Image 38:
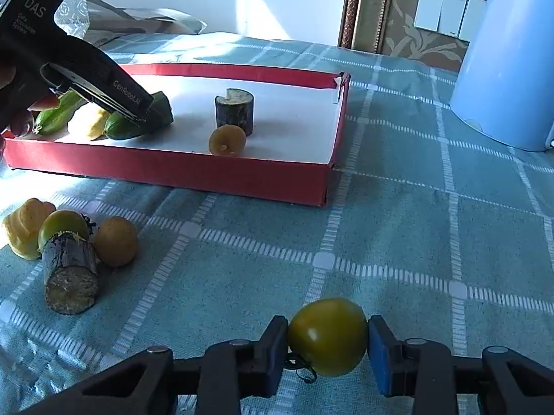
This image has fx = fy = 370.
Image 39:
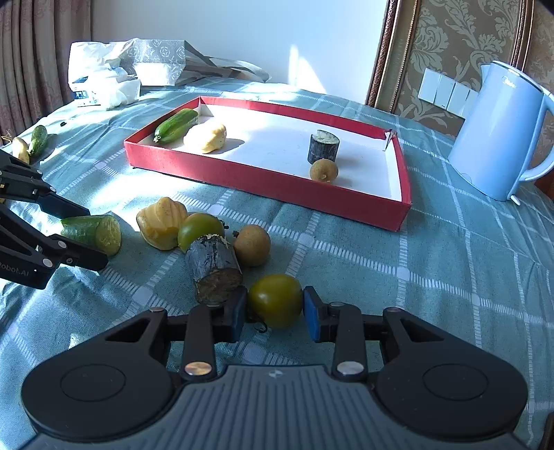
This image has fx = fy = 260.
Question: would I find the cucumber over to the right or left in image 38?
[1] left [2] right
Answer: [1]

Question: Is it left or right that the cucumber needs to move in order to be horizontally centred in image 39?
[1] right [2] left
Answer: [1]

